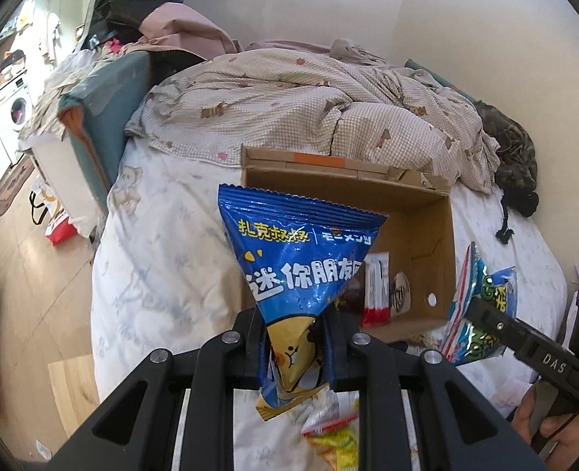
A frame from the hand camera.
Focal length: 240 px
If you measured from the camera, would pixel column 104, row 175 or pixel column 451, row 327 be closer? Tell me briefly.

Pixel column 451, row 327 is closest.

ok so pixel column 282, row 82 and pixel column 300, row 34, which one is further away from the camera in this shot
Tell me briefly.

Pixel column 300, row 34 is more distant.

I'm trying to tell which is farther from the camera, pixel column 387, row 44 or pixel column 291, row 161. Tell me briefly.

It would be pixel column 387, row 44.

What's the 3D distance pixel column 300, row 34 to pixel column 291, row 161, in cm? Tell me briefly.

Around 136.5 cm, point to point.

Pixel column 391, row 248 is how far from the camera, in cm? Tell me briefly.

It's about 36.0 cm away.

How distant is pixel column 387, row 44 from pixel column 282, row 82, in cm? Tell me briefly.

It's about 143.0 cm.

